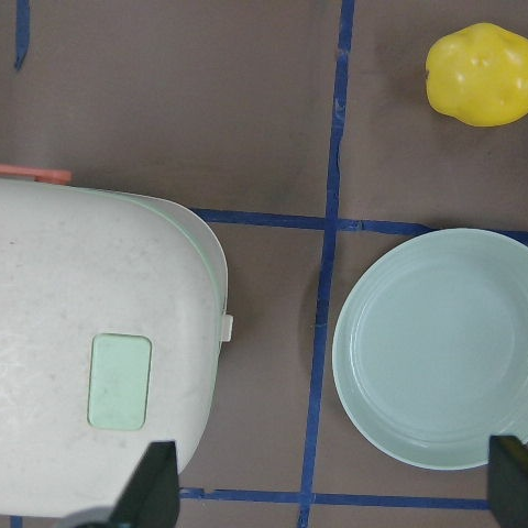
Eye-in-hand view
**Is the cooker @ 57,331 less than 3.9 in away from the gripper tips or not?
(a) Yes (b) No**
(b) No

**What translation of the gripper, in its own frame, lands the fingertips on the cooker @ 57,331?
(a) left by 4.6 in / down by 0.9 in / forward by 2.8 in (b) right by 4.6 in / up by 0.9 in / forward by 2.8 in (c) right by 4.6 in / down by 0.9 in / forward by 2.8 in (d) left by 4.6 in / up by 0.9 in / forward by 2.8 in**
(d) left by 4.6 in / up by 0.9 in / forward by 2.8 in

